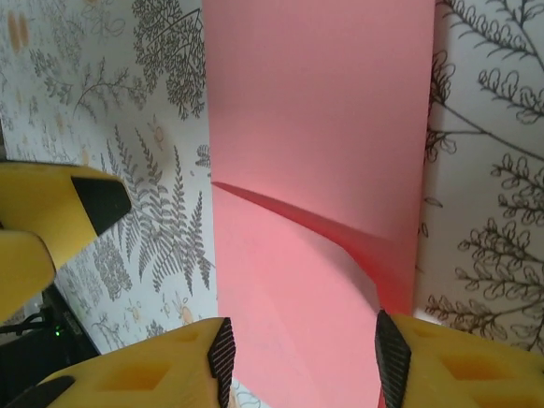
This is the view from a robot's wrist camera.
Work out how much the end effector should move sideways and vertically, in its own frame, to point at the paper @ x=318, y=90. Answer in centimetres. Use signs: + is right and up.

0.4, 5.3

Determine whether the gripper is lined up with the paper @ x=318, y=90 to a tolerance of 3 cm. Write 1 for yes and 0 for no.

0

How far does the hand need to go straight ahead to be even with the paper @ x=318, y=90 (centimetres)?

4.6

